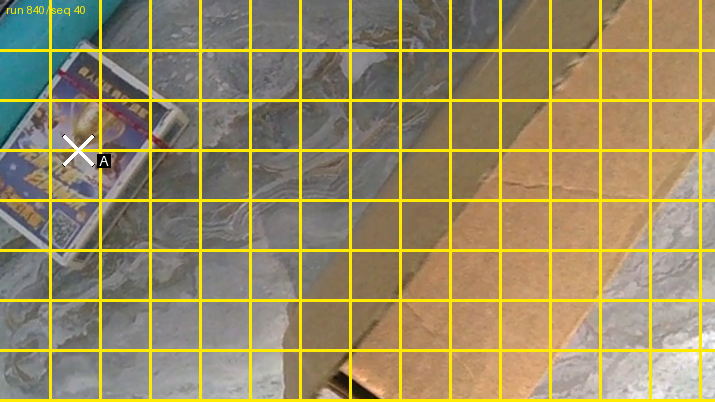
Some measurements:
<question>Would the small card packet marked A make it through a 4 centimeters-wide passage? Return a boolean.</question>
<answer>False</answer>
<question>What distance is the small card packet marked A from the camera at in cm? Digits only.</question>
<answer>25.3</answer>
